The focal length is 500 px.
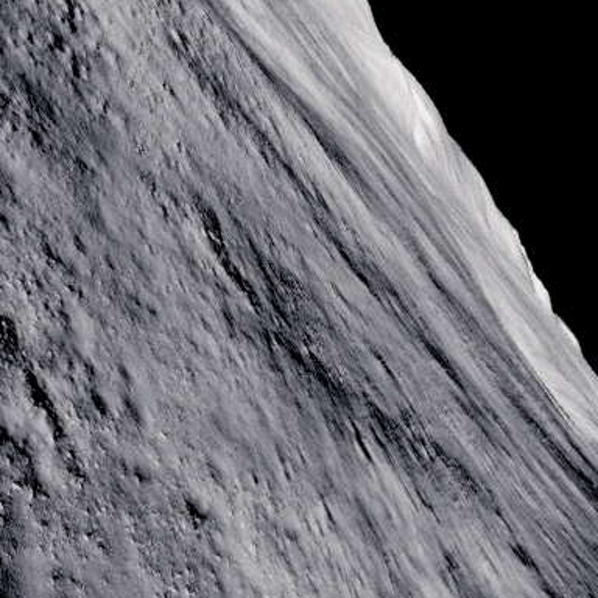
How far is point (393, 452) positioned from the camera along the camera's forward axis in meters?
19.0

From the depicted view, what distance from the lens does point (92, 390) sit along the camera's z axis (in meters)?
9.08

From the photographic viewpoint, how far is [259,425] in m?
13.0

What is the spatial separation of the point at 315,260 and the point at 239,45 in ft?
86.3

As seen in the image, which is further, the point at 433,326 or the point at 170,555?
the point at 433,326

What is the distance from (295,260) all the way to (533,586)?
1563 cm

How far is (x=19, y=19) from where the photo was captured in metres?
13.7

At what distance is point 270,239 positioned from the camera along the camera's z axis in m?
21.7

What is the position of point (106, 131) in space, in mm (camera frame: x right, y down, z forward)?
(-6208, -5419, 14830)

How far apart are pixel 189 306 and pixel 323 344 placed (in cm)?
728

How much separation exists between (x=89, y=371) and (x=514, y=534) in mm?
21932

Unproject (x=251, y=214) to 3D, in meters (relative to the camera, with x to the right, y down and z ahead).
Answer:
(-2.14, -3.80, 21.55)

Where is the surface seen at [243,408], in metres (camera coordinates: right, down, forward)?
(-1.45, 2.65, 12.81)

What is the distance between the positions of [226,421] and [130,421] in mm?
2937

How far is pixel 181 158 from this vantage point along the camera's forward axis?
18.5 metres

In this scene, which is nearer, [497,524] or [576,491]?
[497,524]

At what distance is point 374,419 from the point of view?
19.3m

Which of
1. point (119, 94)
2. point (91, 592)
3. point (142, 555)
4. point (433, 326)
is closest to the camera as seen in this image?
point (91, 592)

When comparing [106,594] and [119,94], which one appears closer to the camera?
[106,594]

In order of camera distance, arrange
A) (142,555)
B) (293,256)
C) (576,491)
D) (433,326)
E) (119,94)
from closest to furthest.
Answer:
(142,555) → (119,94) → (293,256) → (433,326) → (576,491)

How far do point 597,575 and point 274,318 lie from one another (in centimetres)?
2561

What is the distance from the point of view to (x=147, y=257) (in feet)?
42.9

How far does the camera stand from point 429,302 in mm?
45482
